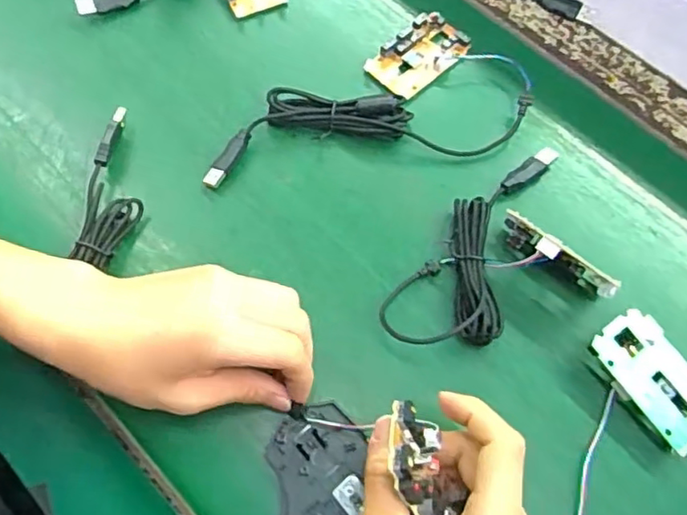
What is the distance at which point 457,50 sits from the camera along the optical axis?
47.0 centimetres

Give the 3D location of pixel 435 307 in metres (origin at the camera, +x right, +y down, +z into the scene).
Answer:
(0.059, 0.032, 0.391)

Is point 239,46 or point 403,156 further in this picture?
point 239,46

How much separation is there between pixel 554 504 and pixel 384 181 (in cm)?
23.1

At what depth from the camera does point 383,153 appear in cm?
44.0

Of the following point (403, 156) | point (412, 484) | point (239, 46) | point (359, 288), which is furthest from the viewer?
point (239, 46)

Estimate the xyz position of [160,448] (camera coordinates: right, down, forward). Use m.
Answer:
(-0.106, 0.111, 0.353)

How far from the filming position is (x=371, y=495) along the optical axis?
28.2 centimetres

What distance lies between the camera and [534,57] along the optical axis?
18.78 inches

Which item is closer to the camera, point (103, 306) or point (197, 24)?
point (103, 306)

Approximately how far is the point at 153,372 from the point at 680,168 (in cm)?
38.9

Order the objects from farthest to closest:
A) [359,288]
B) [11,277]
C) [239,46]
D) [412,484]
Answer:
[239,46], [359,288], [11,277], [412,484]

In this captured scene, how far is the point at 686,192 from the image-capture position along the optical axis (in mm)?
434

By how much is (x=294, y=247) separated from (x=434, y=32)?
21.4 cm

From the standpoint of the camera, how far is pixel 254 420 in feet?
1.165

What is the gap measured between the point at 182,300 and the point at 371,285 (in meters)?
0.126

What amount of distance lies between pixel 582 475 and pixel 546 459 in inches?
0.84

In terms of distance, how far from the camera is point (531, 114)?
0.448 metres

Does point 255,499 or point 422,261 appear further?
point 422,261

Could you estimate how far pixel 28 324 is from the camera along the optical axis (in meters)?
0.306

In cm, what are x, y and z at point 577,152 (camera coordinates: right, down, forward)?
(17.1, -7.6, 44.3)

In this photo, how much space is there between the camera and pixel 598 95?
467 mm

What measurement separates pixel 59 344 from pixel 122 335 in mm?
32
